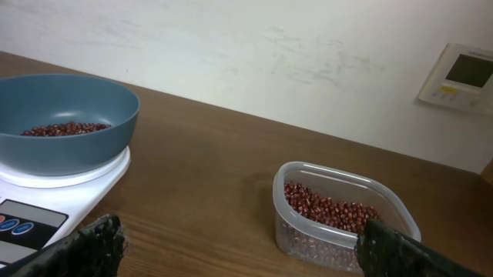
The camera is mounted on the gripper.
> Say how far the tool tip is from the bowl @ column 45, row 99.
Around 37.5 cm.
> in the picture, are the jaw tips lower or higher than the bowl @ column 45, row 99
Lower.
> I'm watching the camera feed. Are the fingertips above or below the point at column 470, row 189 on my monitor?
Below.
